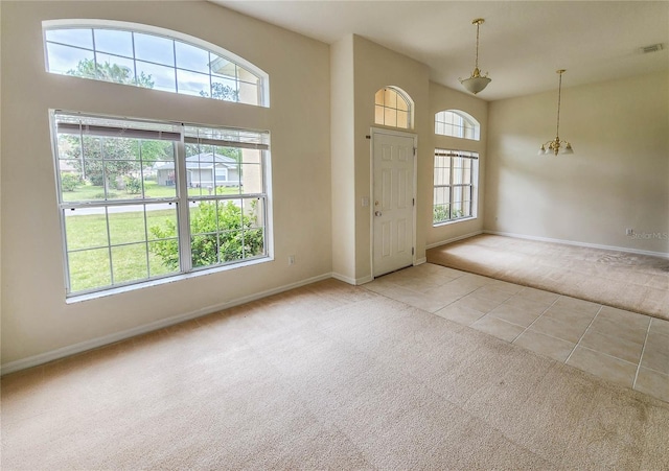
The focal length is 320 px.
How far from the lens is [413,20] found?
3.56 m

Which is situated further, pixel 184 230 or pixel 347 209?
pixel 347 209

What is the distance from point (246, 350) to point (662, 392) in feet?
9.95

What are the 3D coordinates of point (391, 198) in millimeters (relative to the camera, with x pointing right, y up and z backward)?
(843, 541, -4723)

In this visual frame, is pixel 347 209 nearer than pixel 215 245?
No

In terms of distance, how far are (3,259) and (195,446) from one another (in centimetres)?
209

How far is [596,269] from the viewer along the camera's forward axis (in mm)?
4859

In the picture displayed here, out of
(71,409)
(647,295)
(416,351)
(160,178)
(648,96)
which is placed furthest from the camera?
(648,96)

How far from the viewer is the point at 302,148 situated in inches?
161

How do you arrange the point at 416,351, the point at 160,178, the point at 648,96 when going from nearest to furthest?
the point at 416,351, the point at 160,178, the point at 648,96

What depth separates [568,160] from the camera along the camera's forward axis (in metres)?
6.45

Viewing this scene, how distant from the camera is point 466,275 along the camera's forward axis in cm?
470

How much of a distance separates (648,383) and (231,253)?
3844 mm

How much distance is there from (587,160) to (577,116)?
880 millimetres

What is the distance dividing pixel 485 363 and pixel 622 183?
18.6 feet

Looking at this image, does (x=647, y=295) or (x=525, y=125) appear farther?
(x=525, y=125)

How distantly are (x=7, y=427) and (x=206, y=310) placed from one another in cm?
168

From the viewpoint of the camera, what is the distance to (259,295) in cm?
389

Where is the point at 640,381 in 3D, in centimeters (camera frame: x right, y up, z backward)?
(217, -104, -227)

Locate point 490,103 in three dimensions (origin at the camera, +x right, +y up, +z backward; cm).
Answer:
(362, 305, -739)

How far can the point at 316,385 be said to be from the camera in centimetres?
227

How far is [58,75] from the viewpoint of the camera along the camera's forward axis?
8.22 feet

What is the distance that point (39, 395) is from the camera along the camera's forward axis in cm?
221
